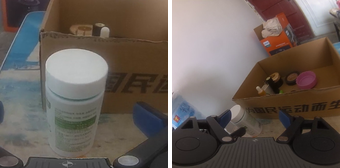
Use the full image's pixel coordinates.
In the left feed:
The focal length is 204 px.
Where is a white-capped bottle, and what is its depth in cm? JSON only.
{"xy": [76, 101], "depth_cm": 15.0}
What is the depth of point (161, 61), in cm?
19.9
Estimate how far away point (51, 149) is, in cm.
20.5
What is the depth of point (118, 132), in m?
0.23
